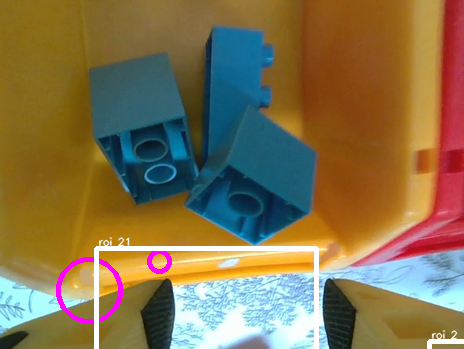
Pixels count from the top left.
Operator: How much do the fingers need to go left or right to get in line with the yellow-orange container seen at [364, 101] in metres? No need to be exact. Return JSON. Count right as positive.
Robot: {"right_m": 0.04}
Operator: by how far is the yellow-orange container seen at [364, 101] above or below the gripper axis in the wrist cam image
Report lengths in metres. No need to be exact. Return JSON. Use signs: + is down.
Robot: {"down_m": -0.05}
